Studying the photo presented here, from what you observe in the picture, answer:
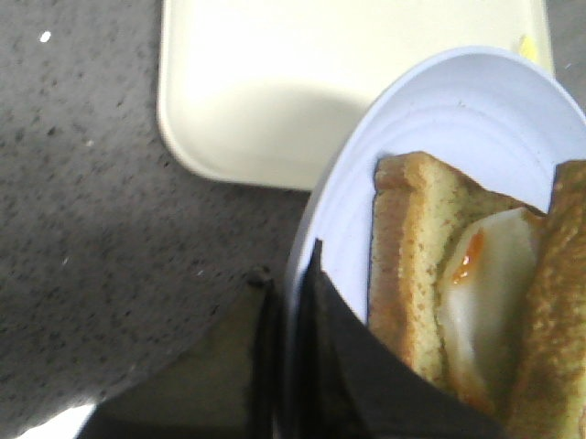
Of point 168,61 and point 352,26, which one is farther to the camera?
point 352,26

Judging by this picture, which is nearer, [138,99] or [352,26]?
[138,99]

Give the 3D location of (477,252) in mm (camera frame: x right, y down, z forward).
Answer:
(67, 20, 166)

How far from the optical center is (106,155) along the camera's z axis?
21.1 cm

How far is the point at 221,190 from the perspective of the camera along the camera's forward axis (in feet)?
0.779

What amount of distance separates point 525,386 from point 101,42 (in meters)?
0.230

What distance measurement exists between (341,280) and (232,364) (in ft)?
0.312

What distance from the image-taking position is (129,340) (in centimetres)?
19.8

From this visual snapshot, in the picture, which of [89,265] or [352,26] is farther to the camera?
[352,26]

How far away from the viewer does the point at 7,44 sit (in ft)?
0.649

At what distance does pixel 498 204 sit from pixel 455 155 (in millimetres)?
30

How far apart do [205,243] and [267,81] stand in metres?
0.105

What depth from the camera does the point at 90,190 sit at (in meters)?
0.203

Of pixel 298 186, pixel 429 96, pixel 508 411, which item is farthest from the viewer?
pixel 298 186

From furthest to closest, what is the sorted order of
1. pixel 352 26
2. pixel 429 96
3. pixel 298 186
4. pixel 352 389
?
pixel 352 26
pixel 298 186
pixel 429 96
pixel 352 389

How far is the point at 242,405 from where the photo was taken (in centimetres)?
6.0

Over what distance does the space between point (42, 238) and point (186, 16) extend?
137 millimetres

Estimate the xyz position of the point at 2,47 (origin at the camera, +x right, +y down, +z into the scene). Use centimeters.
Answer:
(-12.7, -6.6, 19.6)

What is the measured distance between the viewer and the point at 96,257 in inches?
7.81

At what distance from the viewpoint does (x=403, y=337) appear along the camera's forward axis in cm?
15.7

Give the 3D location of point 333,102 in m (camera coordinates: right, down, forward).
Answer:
(0.026, -0.063, 0.294)

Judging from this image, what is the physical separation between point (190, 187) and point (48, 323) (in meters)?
0.086

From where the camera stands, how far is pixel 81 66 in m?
0.213
